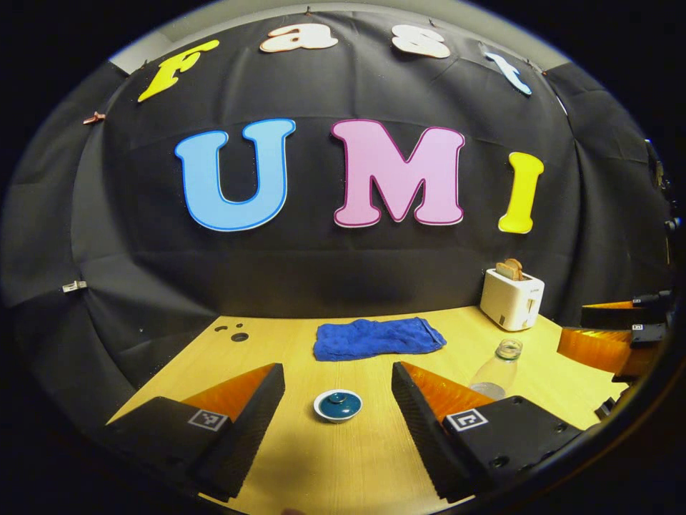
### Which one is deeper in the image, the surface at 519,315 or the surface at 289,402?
The surface at 519,315

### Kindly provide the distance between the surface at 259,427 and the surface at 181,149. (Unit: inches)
27.1 inches

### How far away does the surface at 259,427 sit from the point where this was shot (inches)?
3.3 inches

